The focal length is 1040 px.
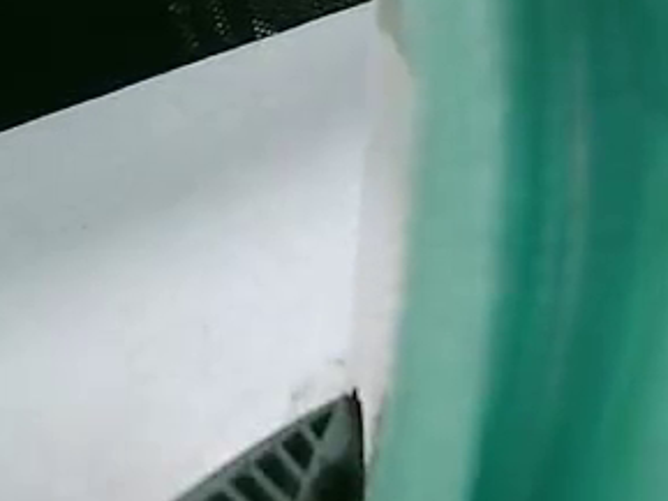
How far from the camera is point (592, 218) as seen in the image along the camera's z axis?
96mm

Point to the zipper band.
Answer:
[560,315]

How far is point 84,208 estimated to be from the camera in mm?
402

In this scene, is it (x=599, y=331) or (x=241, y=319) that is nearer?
(x=599, y=331)

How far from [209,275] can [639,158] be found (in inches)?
11.07

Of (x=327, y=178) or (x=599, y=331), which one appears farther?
(x=327, y=178)

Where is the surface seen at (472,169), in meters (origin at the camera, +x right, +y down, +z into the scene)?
(0.013, -0.007, 0.095)

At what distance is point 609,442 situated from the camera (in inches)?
3.82

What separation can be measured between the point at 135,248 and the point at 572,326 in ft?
0.99

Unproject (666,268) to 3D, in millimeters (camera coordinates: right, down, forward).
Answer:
(31, 2, 95)

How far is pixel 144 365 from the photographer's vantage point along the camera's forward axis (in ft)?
1.13

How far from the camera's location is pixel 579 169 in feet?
0.31

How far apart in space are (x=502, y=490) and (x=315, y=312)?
0.812 ft

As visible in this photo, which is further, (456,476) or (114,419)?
(114,419)

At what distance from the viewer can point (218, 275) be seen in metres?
0.36

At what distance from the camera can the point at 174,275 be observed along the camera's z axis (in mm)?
369

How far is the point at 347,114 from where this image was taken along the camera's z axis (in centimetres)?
41.8

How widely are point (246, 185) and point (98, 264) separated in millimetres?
60
